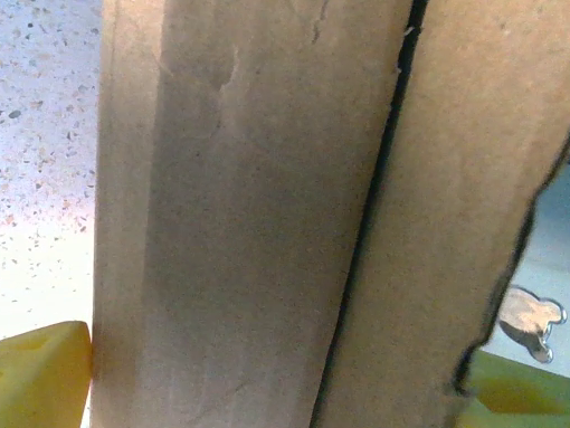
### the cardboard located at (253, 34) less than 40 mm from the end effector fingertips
No

